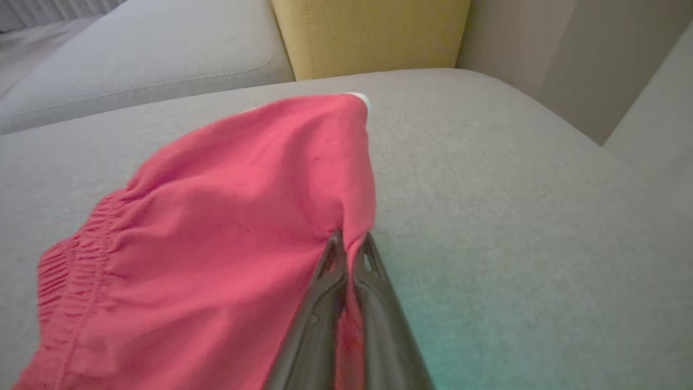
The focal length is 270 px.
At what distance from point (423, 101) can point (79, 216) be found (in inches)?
12.81

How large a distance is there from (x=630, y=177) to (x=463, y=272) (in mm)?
183

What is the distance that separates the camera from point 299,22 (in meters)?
0.43

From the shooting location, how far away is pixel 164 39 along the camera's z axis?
513mm

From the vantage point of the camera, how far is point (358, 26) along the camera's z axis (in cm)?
41.2

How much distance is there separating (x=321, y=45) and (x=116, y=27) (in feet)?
1.73

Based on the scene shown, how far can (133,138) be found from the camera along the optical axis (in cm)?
24.8

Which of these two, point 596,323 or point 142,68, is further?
point 142,68

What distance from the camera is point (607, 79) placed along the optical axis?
35.5cm

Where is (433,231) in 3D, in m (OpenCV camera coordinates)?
(0.058, 0.010, 0.178)

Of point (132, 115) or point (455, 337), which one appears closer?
point (455, 337)

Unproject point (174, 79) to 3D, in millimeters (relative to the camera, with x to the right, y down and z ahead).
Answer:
(-302, -240, 458)

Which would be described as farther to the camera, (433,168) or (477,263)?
(433,168)

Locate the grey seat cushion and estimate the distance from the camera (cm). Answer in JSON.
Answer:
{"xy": [514, 178], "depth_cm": 21.1}

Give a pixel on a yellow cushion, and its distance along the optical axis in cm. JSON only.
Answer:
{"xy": [368, 37], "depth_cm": 42.4}

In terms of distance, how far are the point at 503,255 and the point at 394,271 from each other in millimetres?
71

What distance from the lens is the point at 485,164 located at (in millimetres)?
222

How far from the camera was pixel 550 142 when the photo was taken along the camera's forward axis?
0.794ft

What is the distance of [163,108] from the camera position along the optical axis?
291 mm

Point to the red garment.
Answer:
(205,254)
